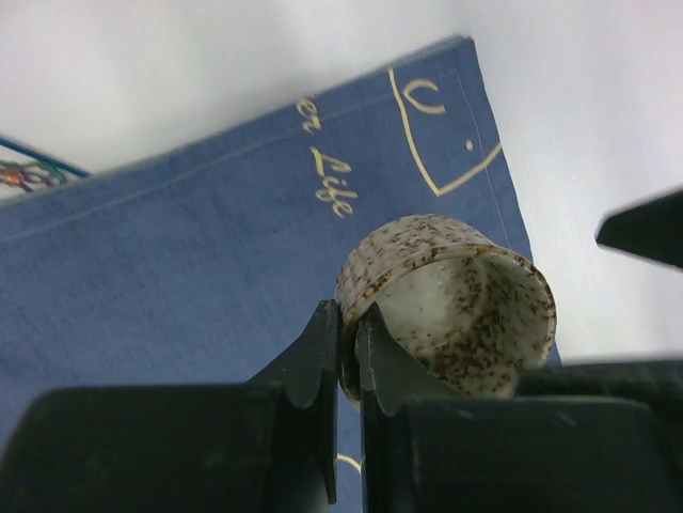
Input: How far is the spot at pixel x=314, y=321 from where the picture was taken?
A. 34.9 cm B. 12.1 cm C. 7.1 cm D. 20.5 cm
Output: B
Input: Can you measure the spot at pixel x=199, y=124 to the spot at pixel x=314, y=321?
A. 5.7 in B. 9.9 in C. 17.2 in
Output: B
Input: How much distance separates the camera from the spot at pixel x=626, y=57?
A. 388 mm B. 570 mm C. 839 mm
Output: A
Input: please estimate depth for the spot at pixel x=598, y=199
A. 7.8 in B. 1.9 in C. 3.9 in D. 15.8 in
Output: D
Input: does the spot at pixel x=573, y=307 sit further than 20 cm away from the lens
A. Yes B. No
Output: A
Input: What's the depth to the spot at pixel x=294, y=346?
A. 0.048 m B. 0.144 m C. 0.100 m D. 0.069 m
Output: C
